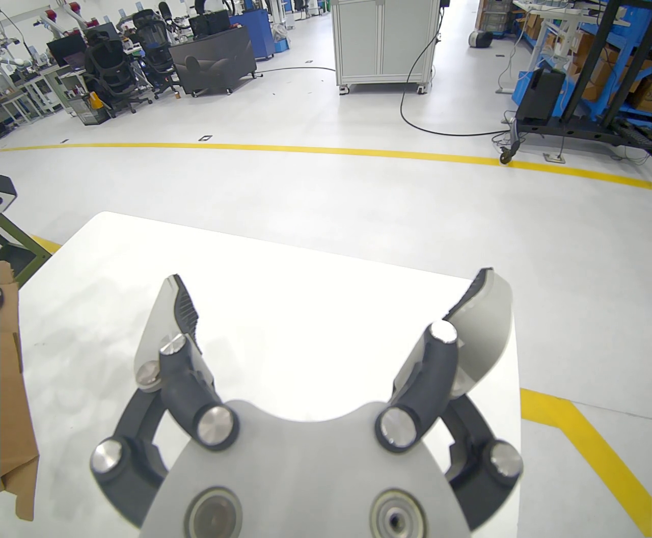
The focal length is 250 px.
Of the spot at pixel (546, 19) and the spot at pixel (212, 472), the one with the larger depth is the spot at pixel (546, 19).
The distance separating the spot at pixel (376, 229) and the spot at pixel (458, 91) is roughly 2.21 meters.
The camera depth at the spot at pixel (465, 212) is 1.29 meters.
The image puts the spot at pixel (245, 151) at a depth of 1.96 meters.
